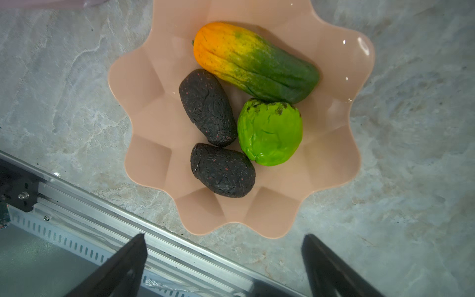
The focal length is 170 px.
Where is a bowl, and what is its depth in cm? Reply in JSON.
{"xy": [147, 73], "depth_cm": 18.3}
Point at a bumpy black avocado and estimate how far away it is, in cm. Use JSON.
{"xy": [221, 167], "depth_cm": 17.3}
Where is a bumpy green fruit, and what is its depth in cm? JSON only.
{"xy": [269, 123], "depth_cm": 15.4}
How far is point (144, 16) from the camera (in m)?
0.213
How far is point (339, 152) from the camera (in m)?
0.166
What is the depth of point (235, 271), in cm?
28.5
